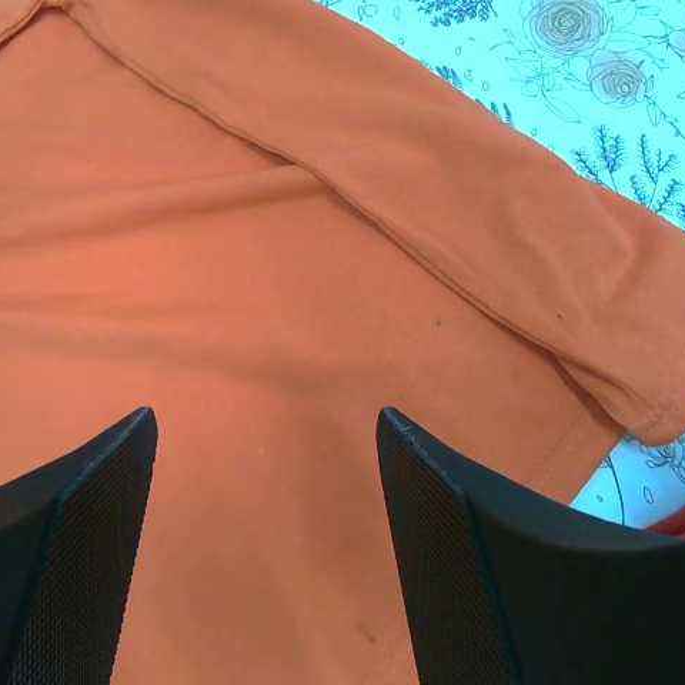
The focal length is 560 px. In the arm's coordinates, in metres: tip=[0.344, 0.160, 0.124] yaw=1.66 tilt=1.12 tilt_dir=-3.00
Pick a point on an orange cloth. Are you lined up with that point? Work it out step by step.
Orange cloth: pixel (230, 220)
Going straight down, the gripper lands at: (293, 448)
Offset right in the image ~ -0.031 m
Offset up in the image ~ 0.112 m
Image right, in the arm's axes = (cos(yaw), sin(yaw)) = (cos(1.66), sin(1.66)) = (-0.089, 0.996)
Image up, in the arm's axes = (-sin(yaw), cos(yaw)) = (-0.996, -0.089)
Move = offset right * image right + offset up * image up = -0.031 * (-0.089, 0.996) + 0.112 * (-0.996, -0.089) = (-0.109, -0.041) m
Target = tip + move = (0.344, 0.160) + (-0.109, -0.041) = (0.235, 0.119) m
Distance to move = sqrt((-0.109)**2 + (-0.041)**2) = 0.116 m
Lined up (within 0.02 m)? 0.116 >= 0.02, so no
